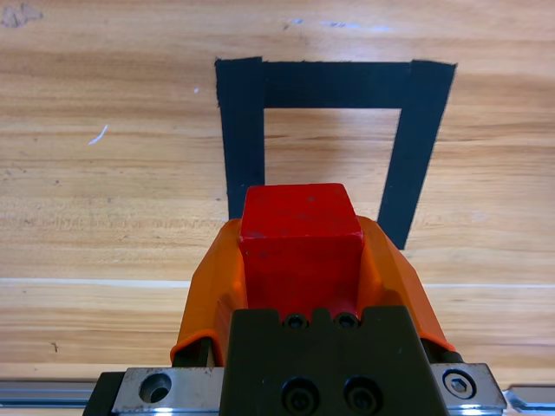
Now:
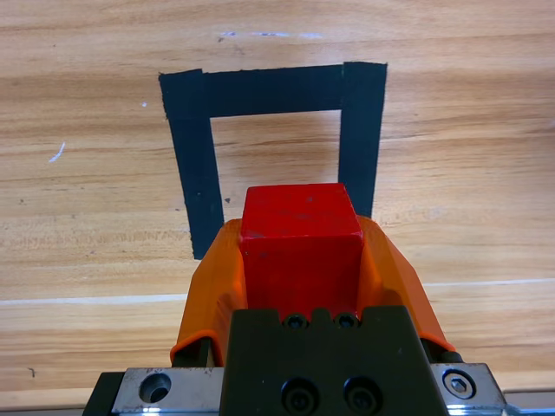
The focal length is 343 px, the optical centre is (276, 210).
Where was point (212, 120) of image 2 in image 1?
[265, 110]
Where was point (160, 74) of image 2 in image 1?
[217, 60]
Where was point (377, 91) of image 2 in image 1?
[441, 92]
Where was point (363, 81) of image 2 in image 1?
[429, 80]
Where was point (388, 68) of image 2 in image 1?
[457, 69]
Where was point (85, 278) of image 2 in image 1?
[116, 261]
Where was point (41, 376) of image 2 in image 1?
[63, 351]
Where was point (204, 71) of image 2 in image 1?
[264, 59]
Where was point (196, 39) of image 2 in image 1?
[260, 24]
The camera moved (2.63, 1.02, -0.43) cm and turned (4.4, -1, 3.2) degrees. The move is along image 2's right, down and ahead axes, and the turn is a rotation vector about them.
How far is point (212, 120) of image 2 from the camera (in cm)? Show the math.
Same point in image 1: (265, 110)
Lens distortion: small
Without the rotation = (265, 110) rotated by (-4.4, 1, -3.2) degrees = (266, 139)
Parallax in x = 266 − 212 = 54 px
Pixels from centre = 266 − 276 = -10 px
Depth = (focal length × move right − pixels from centre × move ahead) / parallax = (343 × 2.63 − (-10) × (-0.43)) / 54 = (902.09 − 4.3) / 54 = 897.79 / 54 = 16.6 cm
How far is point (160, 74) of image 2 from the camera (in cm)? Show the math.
Same point in image 1: (217, 60)
Lens distortion: small
Without the rotation = (217, 60) rotated by (-4.4, 1, -3.2) degrees = (217, 94)
Parallax in x = 217 − 160 = 57 px
Pixels from centre = 217 − 276 = -59 px
Depth = (focal length × move right − pixels from centre × move ahead) / parallax = (343 × 2.63 − (-59) × (-0.43)) / 57 = (902.09 − 25.37) / 57 = 876.72 / 57 = 15.4 cm
